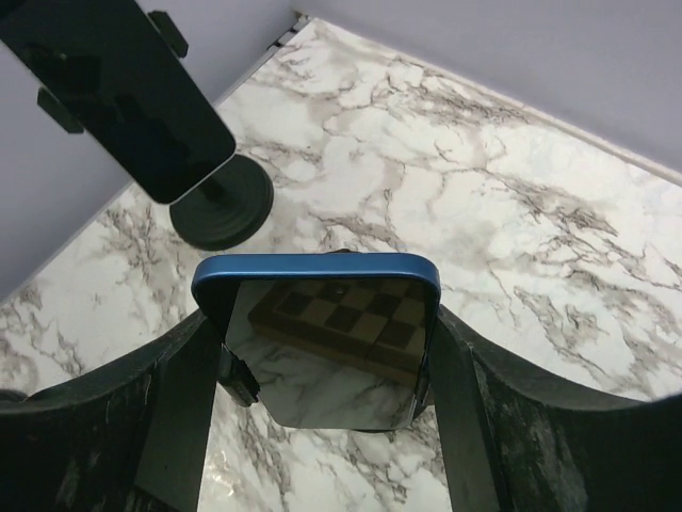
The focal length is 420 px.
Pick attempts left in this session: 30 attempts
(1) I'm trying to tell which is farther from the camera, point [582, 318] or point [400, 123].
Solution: point [400, 123]
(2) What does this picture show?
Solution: It shows a gripper holding a glossy blue-edged object above a marbled surface, with a dark phone in a black holder nearby.
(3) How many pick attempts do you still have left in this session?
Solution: I have 30 attempts left.
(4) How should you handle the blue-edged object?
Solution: Gently, by its edges, without squeezing hard
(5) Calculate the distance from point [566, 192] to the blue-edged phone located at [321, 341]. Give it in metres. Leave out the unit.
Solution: 0.331
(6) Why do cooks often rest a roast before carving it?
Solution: To help it keep its juices
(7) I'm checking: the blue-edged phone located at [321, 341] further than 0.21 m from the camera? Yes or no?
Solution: no
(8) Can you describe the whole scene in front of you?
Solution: My two dark gripper fingers are holding a glossy, phone-like object with a blue edge, and its surface reflects a checkered pattern. Behind it, a dark phone sits in a black holder with a round base. The surface below is white with grey-brown marbling, and plain pale walls rise behind it.
